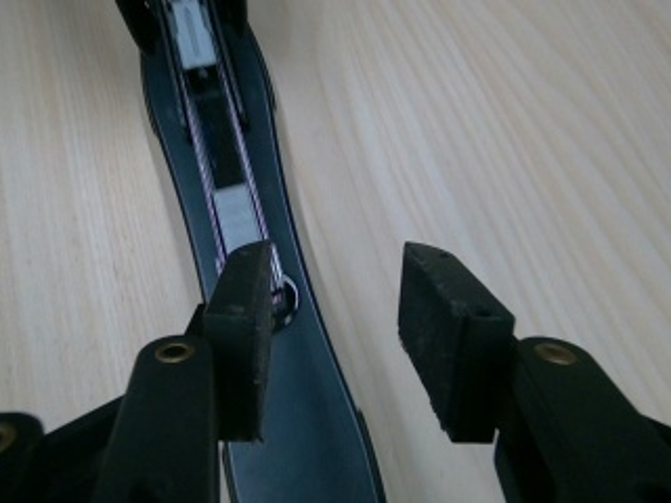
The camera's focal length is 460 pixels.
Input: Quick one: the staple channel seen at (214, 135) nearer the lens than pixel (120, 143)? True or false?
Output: true
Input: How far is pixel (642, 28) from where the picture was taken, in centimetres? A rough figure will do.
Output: Approximately 23 cm.
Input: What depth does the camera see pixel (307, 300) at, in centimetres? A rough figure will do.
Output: It's about 16 cm away.
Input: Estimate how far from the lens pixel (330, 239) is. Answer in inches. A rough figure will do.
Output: 7 in.
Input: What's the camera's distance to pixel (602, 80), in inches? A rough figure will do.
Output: It's 9 in away.
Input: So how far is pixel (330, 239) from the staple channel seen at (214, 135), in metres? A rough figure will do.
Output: The distance is about 0.06 m.
